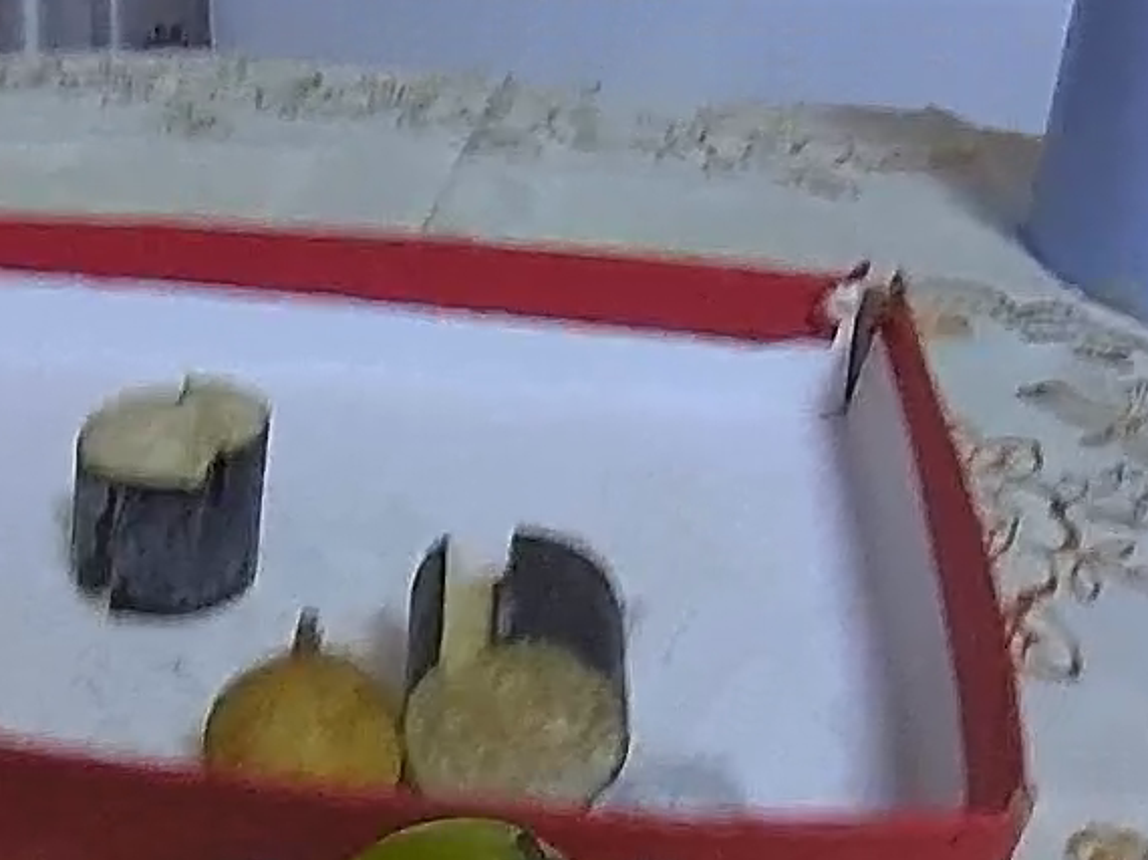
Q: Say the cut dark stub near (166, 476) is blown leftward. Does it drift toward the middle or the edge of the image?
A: the edge
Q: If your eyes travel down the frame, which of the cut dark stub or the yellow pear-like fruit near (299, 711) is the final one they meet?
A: the yellow pear-like fruit
